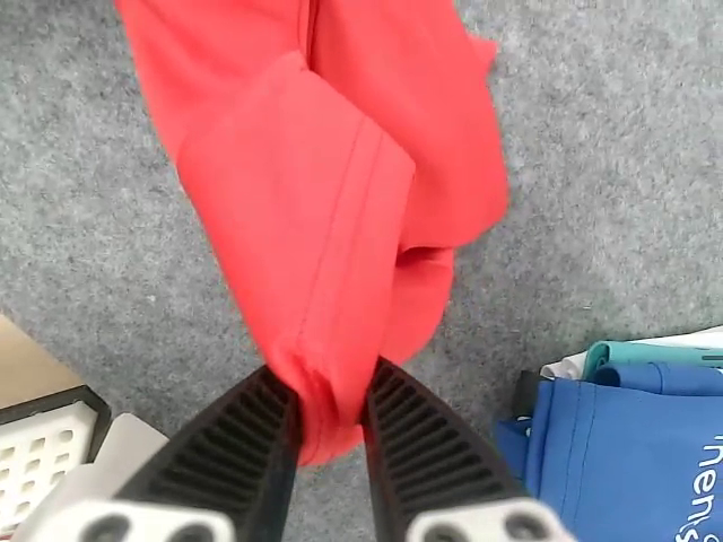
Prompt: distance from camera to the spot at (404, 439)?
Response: approximately 9.8cm

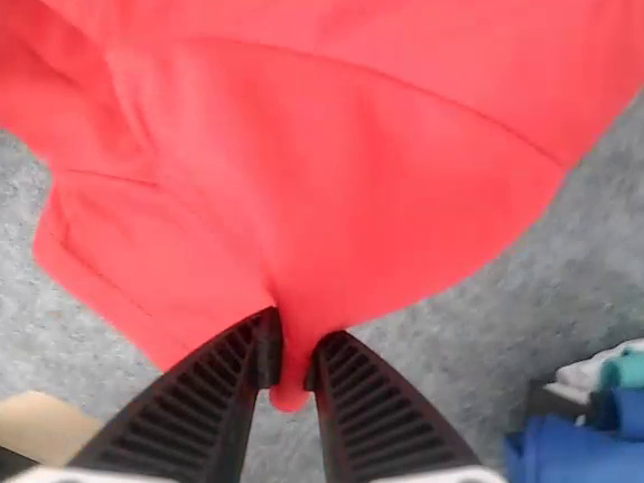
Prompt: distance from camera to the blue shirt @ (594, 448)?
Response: approximately 19.6cm

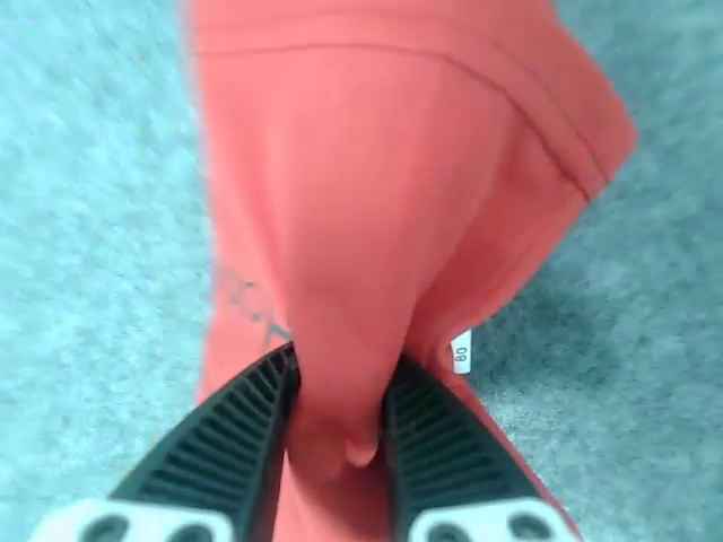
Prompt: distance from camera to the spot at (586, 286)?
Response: approximately 15.8cm

